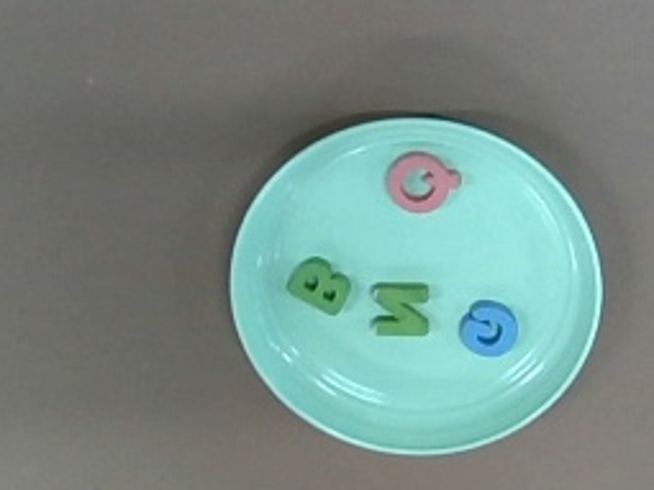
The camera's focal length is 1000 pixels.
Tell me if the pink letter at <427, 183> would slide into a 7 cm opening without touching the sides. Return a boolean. true
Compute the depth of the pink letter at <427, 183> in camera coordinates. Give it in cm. about 53.1 cm
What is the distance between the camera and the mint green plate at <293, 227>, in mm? about 540 mm
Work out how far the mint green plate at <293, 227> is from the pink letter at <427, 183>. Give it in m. about 0.077 m
